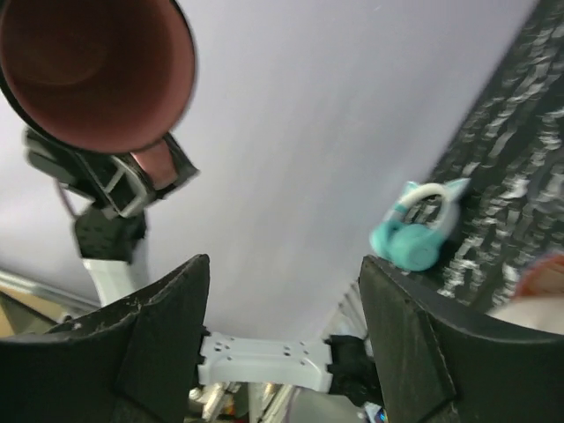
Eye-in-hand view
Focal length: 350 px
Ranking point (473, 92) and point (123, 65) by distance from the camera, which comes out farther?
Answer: point (473, 92)
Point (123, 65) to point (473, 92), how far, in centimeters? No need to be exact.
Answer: about 74 centimetres
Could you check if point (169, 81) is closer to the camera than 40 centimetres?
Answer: yes
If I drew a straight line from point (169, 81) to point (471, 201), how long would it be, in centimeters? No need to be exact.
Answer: about 58 centimetres
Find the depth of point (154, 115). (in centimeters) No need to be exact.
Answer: about 20 centimetres
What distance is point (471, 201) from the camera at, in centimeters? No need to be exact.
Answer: about 61 centimetres
